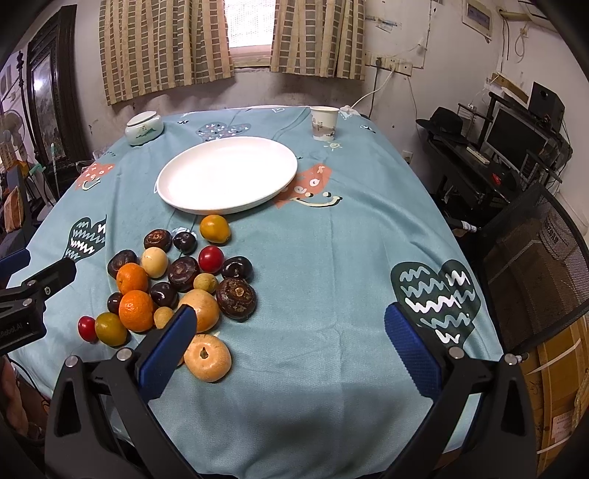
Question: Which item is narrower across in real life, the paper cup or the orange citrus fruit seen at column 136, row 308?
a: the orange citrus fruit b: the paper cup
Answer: a: the orange citrus fruit

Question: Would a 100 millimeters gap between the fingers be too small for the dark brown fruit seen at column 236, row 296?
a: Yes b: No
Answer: b: No

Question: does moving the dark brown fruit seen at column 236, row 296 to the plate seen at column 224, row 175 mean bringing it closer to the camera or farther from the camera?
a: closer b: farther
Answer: b: farther

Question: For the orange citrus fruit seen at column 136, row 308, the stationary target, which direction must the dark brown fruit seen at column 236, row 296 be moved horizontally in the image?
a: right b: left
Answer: b: left

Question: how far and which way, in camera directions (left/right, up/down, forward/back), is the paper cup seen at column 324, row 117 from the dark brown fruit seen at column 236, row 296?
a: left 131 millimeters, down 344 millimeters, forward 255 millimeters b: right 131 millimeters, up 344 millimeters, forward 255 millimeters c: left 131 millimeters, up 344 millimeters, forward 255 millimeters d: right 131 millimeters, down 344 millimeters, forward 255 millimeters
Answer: b: right 131 millimeters, up 344 millimeters, forward 255 millimeters

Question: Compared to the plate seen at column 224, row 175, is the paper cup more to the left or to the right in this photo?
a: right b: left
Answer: a: right

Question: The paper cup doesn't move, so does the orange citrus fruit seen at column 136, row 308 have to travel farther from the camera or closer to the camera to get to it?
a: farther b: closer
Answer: a: farther

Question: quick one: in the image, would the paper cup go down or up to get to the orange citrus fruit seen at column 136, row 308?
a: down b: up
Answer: a: down

